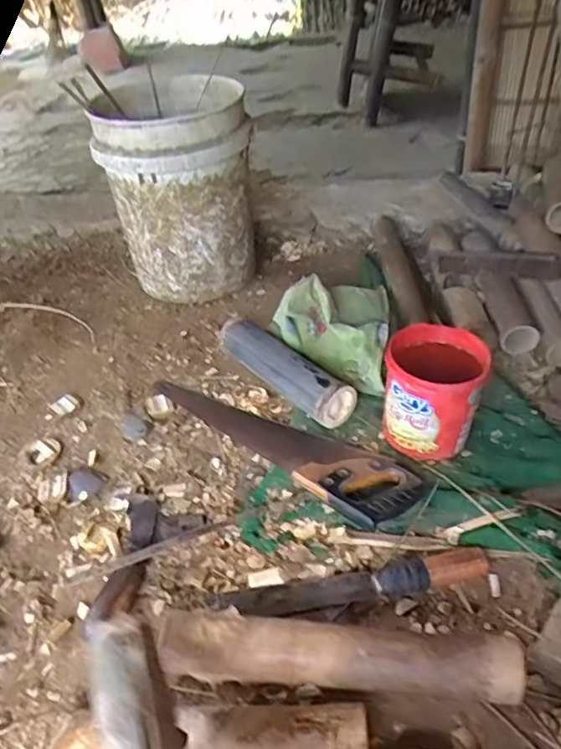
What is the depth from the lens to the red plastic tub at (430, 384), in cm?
87.2
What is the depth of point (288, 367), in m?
0.974
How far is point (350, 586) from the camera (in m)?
0.706
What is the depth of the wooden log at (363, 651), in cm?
64.2
